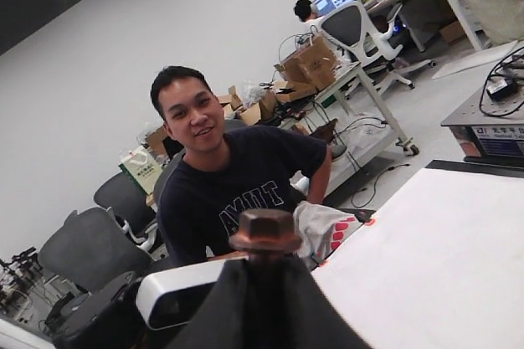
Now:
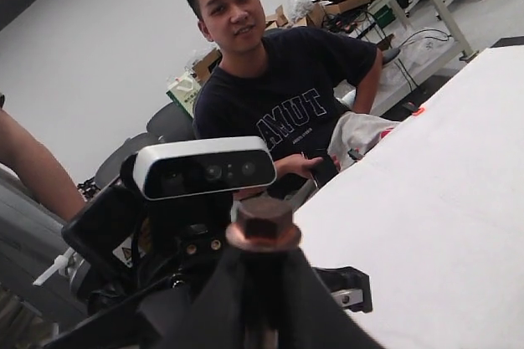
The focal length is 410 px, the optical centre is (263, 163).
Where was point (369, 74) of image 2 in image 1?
[321, 168]
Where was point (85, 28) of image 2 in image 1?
[36, 99]
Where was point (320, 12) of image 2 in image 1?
[271, 98]
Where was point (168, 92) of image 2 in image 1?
[121, 165]
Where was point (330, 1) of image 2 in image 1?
[280, 90]
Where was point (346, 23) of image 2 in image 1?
[295, 110]
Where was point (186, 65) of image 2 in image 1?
[138, 136]
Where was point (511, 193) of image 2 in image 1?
[453, 318]
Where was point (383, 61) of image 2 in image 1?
[332, 155]
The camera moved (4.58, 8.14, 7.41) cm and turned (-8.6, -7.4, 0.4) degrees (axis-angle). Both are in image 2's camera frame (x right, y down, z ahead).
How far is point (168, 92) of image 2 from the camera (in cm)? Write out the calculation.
Same point in image 1: (121, 165)
Lens distortion: small
Corrected for the turn = (121, 165) rotated by (8.6, 7.4, -0.4) degrees = (177, 105)
Parallax in y = 105 - 92 = 13 px
Pixels from centre = 105 - 163 = -58 px
Depth = (focal length · move down - pixels from centre · move ahead) / parallax = (410 · 8.14 - (-58) · 7.41) / 13 = (3337.4 - (-429.78)) / 13 = 3767.18 / 13 = 289.8 cm
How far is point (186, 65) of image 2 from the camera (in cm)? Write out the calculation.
Same point in image 1: (138, 136)
Lens distortion: small
Corrected for the turn = (138, 136) rotated by (8.6, 7.4, -0.4) degrees = (192, 76)
Parallax in y = 76 - 65 = 11 px
Pixels from centre = 76 - 163 = -87 px
Depth = (focal length · move down - pixels from centre · move ahead) / parallax = (410 · 8.14 - (-87) · 7.41) / 11 = (3337.4 - (-644.67)) / 11 = 3982.07 / 11 = 362.0 cm
